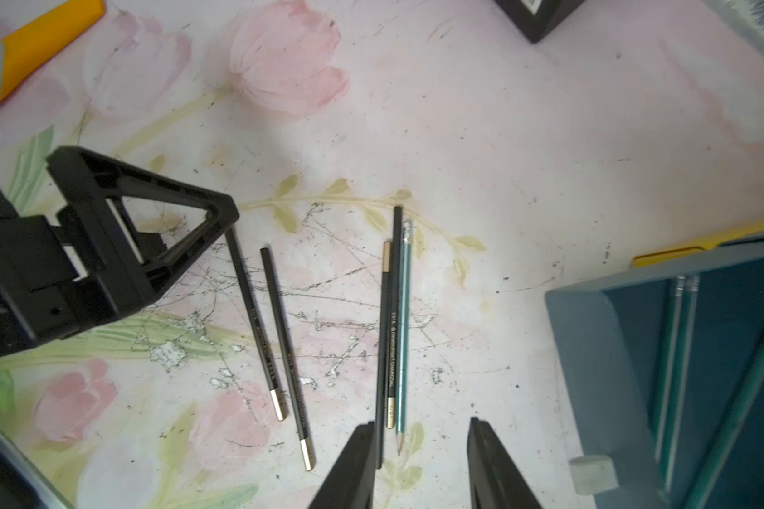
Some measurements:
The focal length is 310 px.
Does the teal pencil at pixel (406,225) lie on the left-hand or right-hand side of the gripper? Left.
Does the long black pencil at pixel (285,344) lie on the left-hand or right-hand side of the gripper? Left.
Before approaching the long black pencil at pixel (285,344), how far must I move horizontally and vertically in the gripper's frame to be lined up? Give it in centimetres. Left 11.4 cm / down 8.2 cm.
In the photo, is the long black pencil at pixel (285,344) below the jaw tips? No.
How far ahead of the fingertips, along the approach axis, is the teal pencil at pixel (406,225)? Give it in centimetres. 19.4 cm.
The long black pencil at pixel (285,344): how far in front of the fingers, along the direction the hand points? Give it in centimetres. 13.8 cm.
